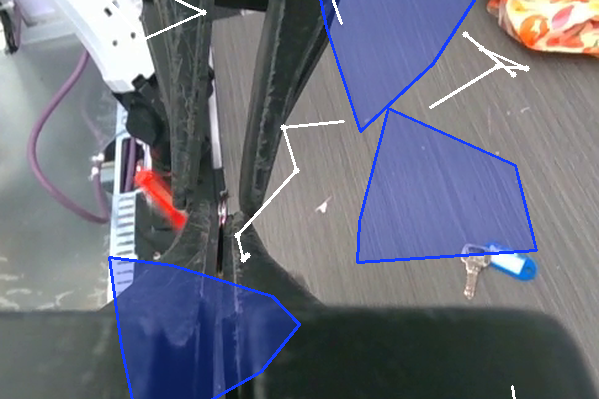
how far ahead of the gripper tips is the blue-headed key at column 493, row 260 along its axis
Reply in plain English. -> The blue-headed key at column 493, row 260: 15.6 centimetres.
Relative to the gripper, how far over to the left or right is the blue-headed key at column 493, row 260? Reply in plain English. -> It comes to 24.1 centimetres right.
